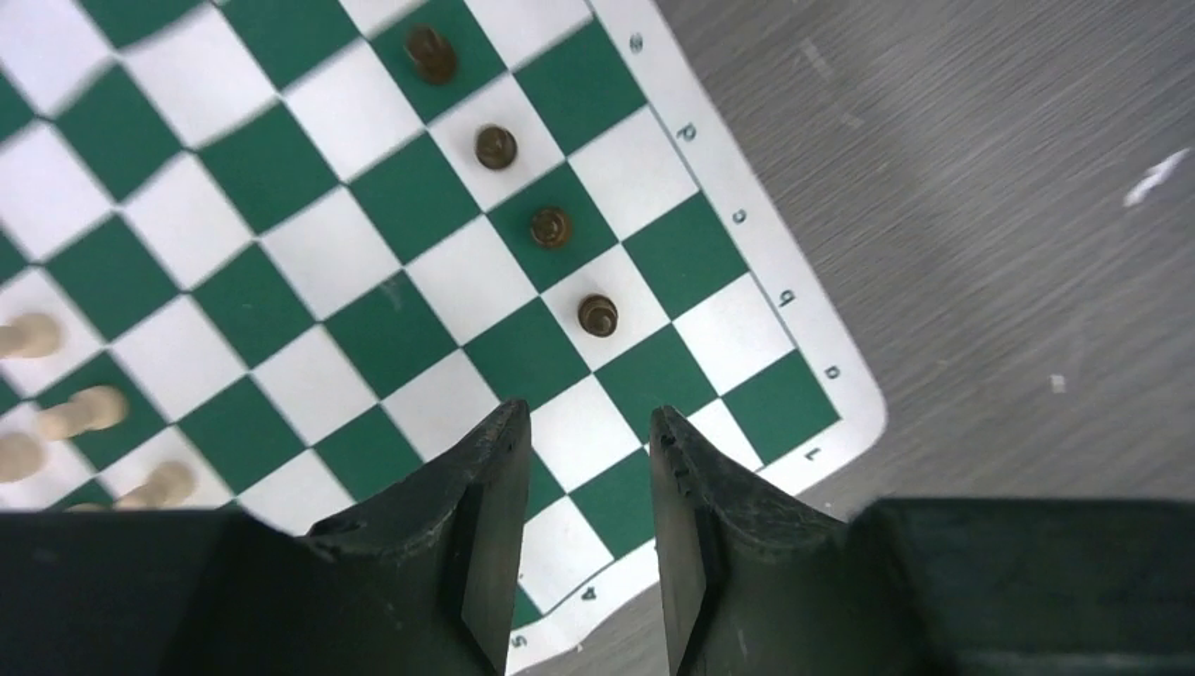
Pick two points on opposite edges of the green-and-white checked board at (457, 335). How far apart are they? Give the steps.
Real size ≈ 30.1 cm
Edges: (66, 335), (847, 335)
Size in the image = 847 - 66 = 781 px
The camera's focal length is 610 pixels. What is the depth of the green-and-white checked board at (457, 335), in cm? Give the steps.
Distance from the camera = focal length * real size / size in the image = 610 * 30.1 / 781 = 23.5 cm
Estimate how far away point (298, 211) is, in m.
0.224
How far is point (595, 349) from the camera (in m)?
0.241
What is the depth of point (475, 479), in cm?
9.3
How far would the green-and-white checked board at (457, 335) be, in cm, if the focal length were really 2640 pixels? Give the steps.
Distance from the camera = focal length * real size / size in the image = 2640 * 30.1 / 781 = 101.7 cm
